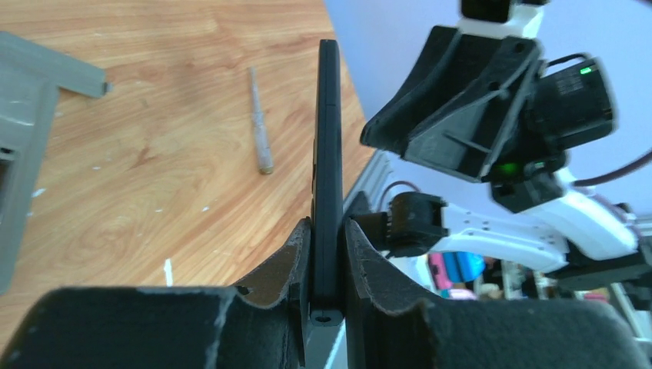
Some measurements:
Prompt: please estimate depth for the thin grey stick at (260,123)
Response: About 15 inches

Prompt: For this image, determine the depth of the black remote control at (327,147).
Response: About 6 inches

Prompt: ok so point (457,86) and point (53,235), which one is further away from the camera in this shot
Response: Point (457,86)

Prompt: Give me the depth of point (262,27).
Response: About 17 inches

